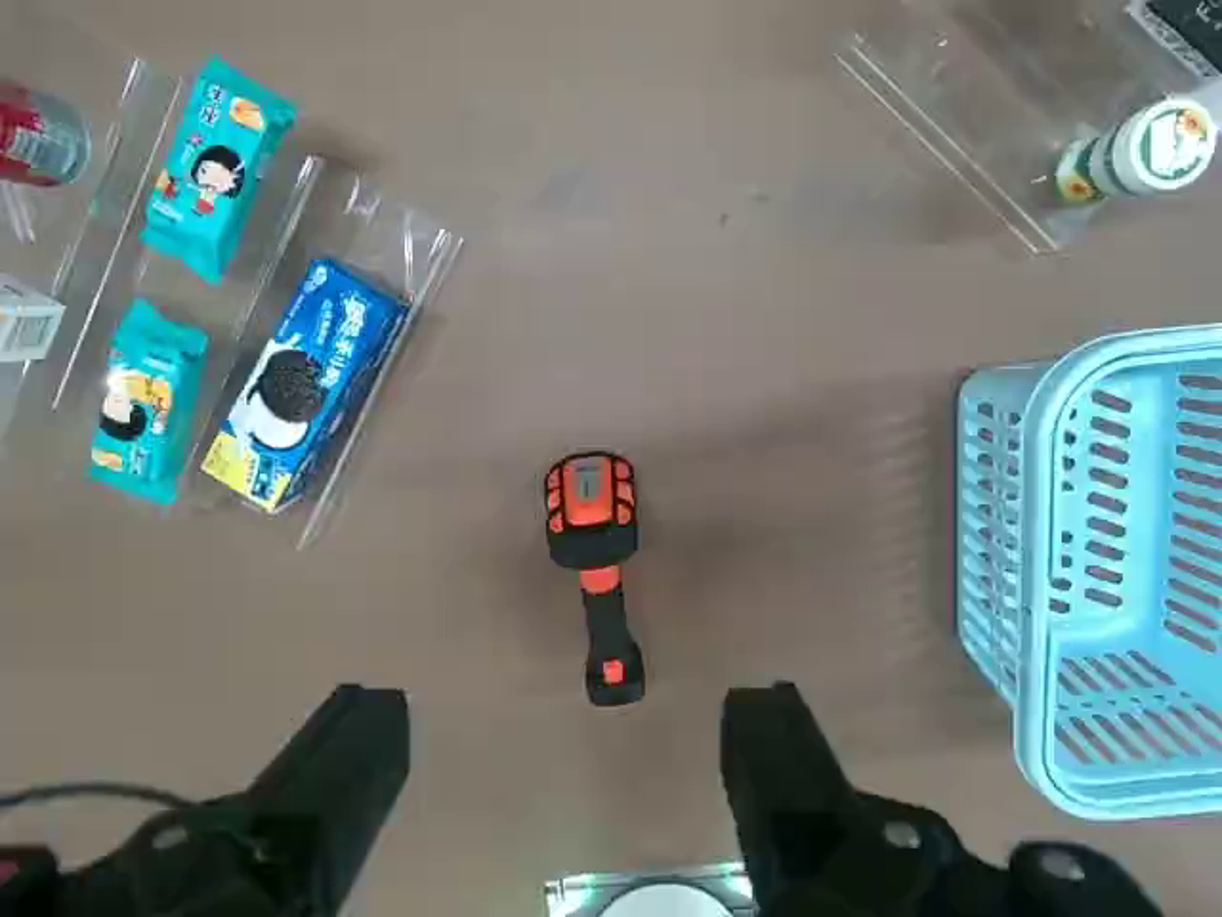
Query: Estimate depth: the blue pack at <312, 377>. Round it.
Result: It's 51cm away.
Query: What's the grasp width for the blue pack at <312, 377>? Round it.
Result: The blue pack at <312, 377>: about 7cm.
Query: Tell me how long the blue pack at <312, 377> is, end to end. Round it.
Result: Around 18cm long.
